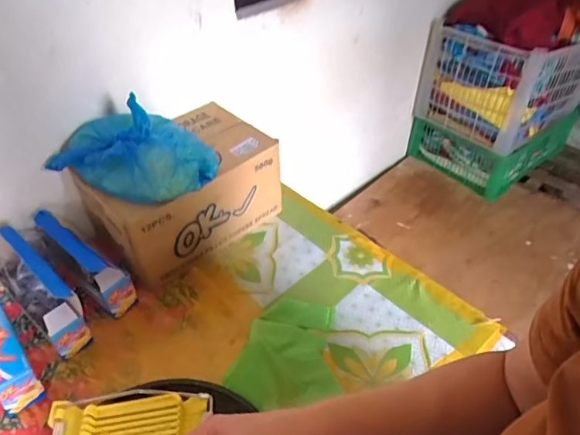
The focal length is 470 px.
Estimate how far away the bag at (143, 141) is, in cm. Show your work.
Edges: (44, 167), (219, 159)
True size ≈ 25.0 cm
Apparent size = √((219 - 44)² + (167 - 159)²) = 175 px
Distance from the camera = focal length × true size / apparent size = 470 × 25.0 / 175 = 67.1 cm
